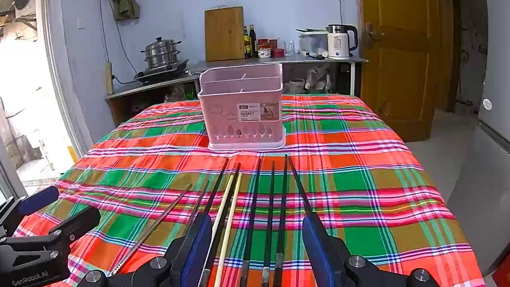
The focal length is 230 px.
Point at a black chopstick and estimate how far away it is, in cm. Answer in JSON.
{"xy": [255, 189], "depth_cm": 31.8}
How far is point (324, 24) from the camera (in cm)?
158.0
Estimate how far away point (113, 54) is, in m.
1.373
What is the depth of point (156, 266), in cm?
7.2
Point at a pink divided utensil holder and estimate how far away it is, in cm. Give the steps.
Pixel: (241, 98)
Endpoints: (202, 109), (280, 106)
Size in the image = sqrt((280 - 202)^2 + (109 - 106)^2) = 78 px
Physical size ≈ 13.9 cm
Distance = focal length * physical size / size in the image = 230 * 13.9 / 78 = 41.0 cm
